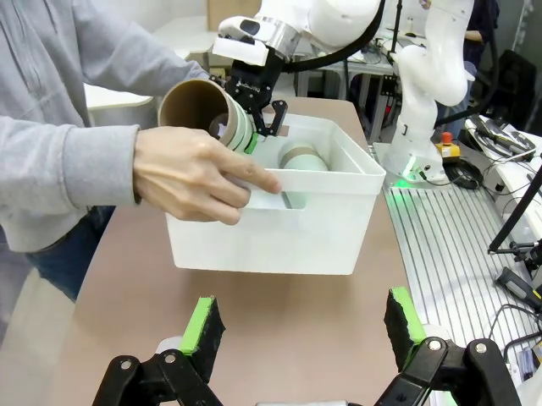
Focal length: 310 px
How far from the camera would you say the basket near (279, 245) is, in mm?
=> 398
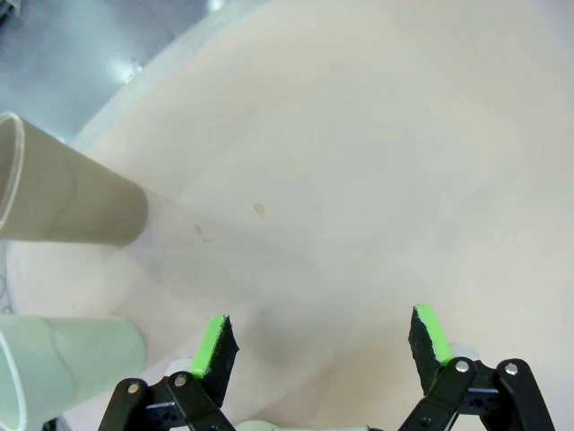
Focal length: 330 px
How far from the camera would you say pixel (122, 228) is, in mm?
=> 271
